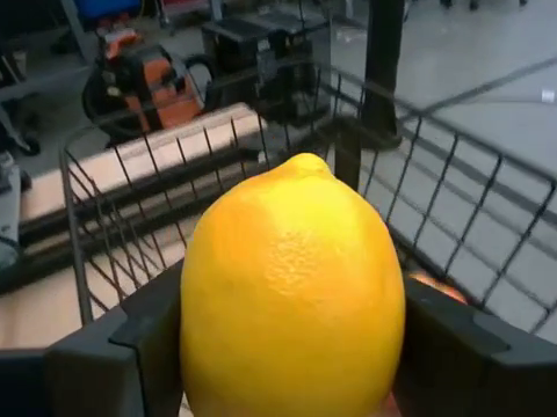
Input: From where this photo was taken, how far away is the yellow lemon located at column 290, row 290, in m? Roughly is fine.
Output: 0.07 m
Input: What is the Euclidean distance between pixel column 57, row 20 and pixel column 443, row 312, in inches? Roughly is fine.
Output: 119 in
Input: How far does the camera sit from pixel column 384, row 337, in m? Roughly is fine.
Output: 0.07 m
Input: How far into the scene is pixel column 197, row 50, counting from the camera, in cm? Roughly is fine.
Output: 230 cm
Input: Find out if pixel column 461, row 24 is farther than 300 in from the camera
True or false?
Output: false
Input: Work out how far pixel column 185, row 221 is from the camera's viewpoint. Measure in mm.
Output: 362 mm
